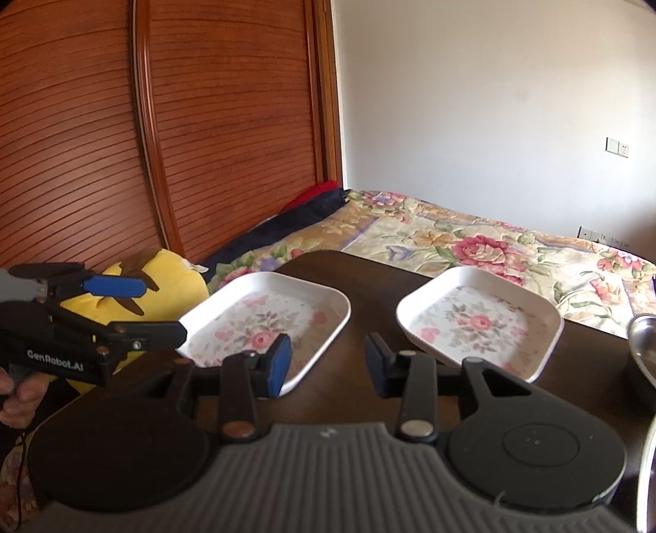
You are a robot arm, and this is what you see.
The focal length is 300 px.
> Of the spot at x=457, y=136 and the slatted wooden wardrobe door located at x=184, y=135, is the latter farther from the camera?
no
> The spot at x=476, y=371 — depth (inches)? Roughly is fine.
3 inches
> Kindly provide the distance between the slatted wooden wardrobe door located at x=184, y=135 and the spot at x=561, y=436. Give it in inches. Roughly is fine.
35 inches
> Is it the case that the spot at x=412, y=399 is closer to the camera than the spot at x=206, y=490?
no
